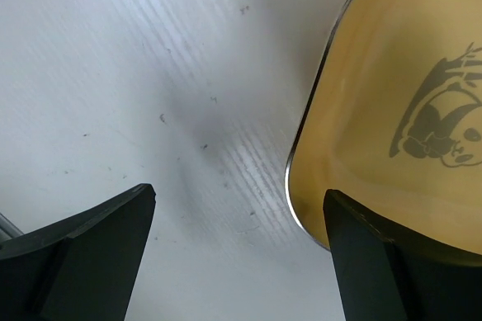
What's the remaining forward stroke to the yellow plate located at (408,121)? About 2.5 cm.
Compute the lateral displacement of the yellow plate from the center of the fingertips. Should be 7.9 cm right.
